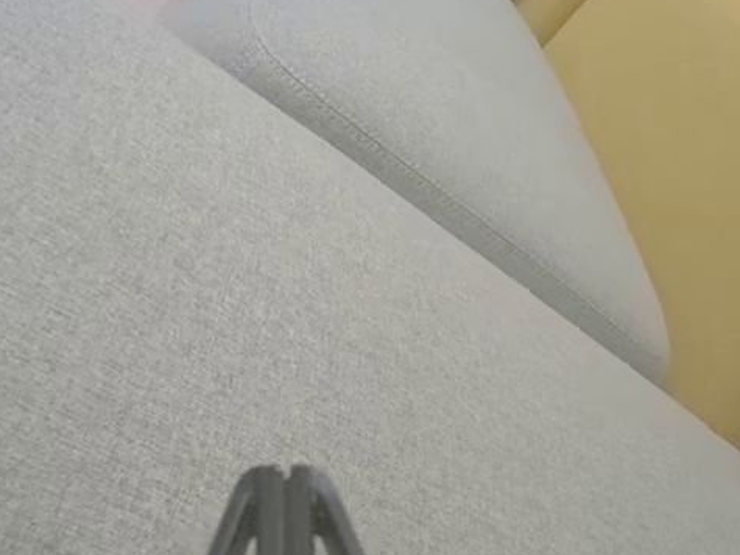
[INFO] estimated depth of pixel (x=0, y=198): 23 centimeters
[INFO] pixel (x=44, y=152) distance from viewpoint: 26 centimeters
[INFO] distance pixel (x=659, y=493) to pixel (x=436, y=2): 71 centimeters
